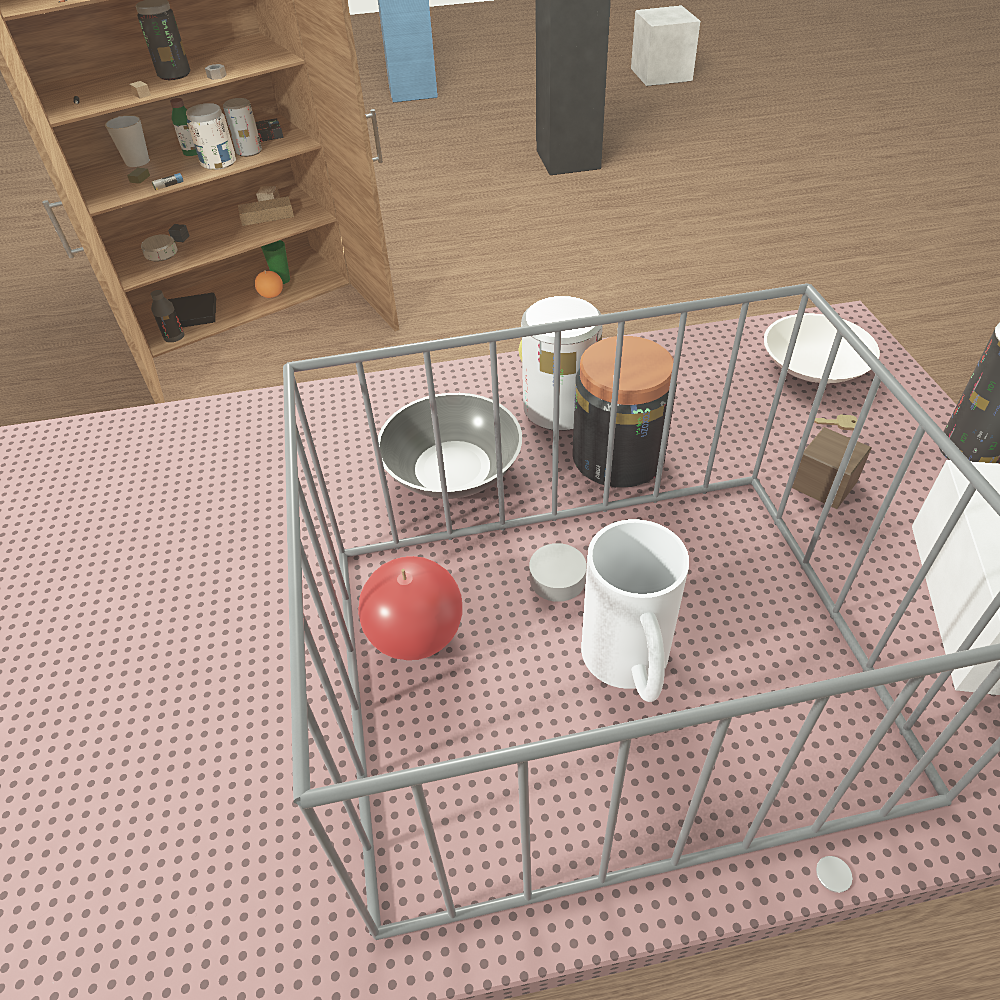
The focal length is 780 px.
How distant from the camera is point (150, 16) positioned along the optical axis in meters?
1.734

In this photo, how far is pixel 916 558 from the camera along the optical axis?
2.118ft

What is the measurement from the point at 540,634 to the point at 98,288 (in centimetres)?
229.0

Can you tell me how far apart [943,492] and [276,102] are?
214.3cm

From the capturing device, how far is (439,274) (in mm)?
2357

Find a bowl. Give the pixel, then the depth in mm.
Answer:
[458, 442], 757 mm

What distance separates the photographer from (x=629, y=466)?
0.686 m

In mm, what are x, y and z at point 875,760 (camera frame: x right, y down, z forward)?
(254, 176, 530)

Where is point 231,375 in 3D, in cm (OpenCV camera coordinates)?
(-70.4, -32.7, 205.5)

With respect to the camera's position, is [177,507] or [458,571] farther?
[177,507]

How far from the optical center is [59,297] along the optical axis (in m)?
2.350

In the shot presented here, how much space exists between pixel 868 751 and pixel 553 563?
0.921ft

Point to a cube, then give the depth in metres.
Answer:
(826, 466), 0.664 metres

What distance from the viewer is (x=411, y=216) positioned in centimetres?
261.3

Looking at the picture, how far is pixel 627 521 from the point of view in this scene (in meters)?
0.536

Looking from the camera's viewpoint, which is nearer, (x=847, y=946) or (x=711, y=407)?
(x=711, y=407)

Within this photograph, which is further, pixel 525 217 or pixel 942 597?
pixel 525 217

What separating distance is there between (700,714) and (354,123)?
1784mm

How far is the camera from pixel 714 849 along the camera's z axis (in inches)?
19.19
